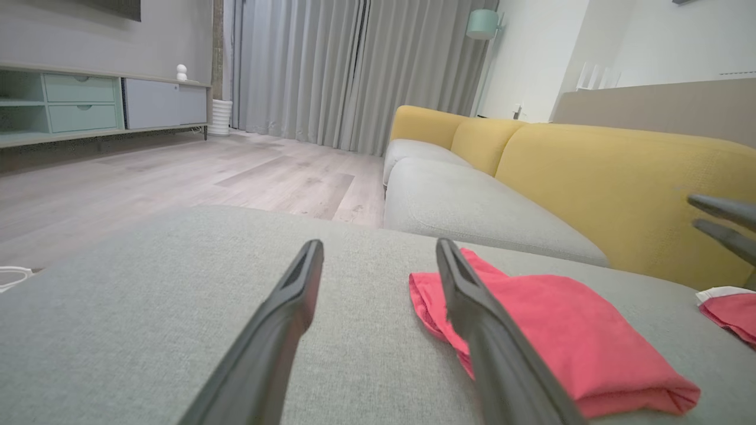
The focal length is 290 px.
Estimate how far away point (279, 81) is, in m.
3.495
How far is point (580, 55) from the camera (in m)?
1.623
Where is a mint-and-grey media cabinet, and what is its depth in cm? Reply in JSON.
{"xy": [88, 103], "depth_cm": 152.4}
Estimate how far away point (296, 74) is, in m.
3.458
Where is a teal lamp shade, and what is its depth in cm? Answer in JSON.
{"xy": [482, 23], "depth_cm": 269.7}
